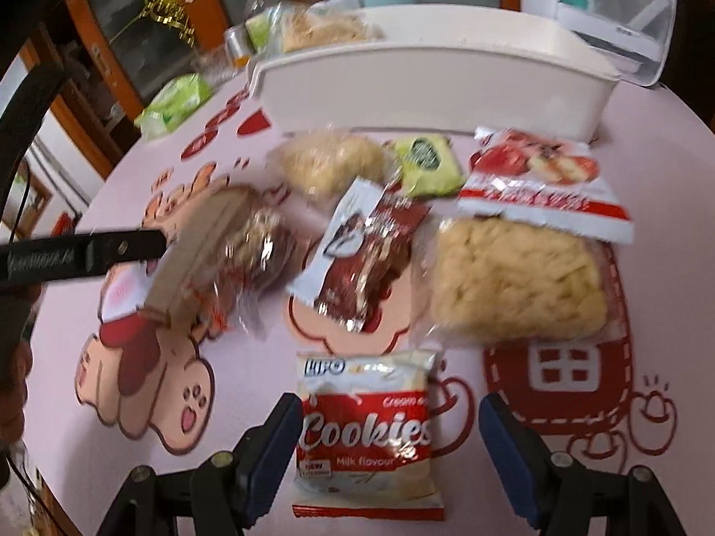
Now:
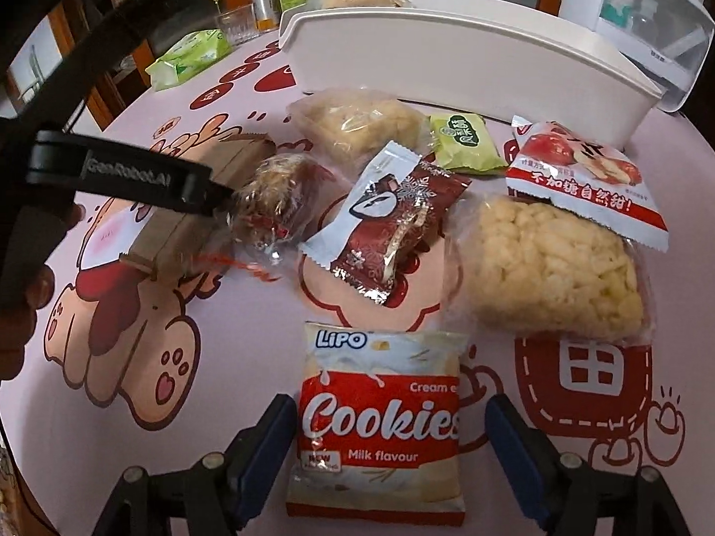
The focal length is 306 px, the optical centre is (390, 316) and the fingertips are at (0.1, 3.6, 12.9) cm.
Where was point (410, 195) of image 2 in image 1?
[376, 230]
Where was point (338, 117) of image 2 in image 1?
[307, 162]
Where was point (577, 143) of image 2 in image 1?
[533, 148]
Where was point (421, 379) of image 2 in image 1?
[392, 394]
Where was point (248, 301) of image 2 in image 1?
[249, 340]
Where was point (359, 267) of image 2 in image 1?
[336, 302]
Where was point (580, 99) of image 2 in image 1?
[539, 98]
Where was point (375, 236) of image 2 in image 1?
[346, 272]
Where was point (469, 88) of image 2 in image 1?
[430, 107]
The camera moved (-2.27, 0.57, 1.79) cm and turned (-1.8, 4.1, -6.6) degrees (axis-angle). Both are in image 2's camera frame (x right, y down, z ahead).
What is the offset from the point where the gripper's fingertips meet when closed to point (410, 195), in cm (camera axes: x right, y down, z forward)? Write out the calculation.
Same point in image 1: (376, 230)
Lens distortion: small
Corrected for the turn = (376, 230) rotated by (1.8, -4.1, 6.6) degrees = (364, 217)
Parallax in x = 364 − 410 = -46 px
Pixels from centre = 364 − 390 = -26 px
Depth = (focal length × move right − pixels from centre × move ahead) ÷ parallax = (306 × (-2.27) − (-26) × 1.79) ÷ (-46) = (-694.62 − (-46.54)) ÷ (-46) = -648.08 ÷ (-46) = 14.1 cm
Right of the camera ≈ 1.0 cm
Down from the camera ≈ -5.9 cm
Offset = (right, down, depth) − fingertips = (1.0, -5.9, 14.1) − (0.1, 3.6, 12.9) = (0.9, -9.5, 1.2) cm
Would the fingertips close on that exact spot? no
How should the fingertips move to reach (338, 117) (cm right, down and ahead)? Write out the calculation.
Same point in image 1: (307, 162)
Lens distortion: significant, but it mostly cancels in the depth
Corrected for the turn = (307, 162) rotated by (1.8, -4.1, 6.6) degrees = (301, 136)
Parallax in x = 301 − 338 = -37 px
Pixels from centre = 301 − 390 = -89 px
Depth = (focal length × move right − pixels from centre × move ahead) ÷ parallax = (306 × (-2.27) − (-89) × 1.79) ÷ (-37) = (-694.62 − (-159.31)) ÷ (-37) = -535.31 ÷ (-37) = 14.5 cm
Right of the camera ≈ -2.9 cm
Down from the camera ≈ -11.3 cm
Offset = (right, down, depth) − fingertips = (-2.9, -11.3, 14.5) − (0.1, 3.6, 12.9) = (-3.0, -14.9, 1.6) cm
Would the fingertips close on that exact spot? no
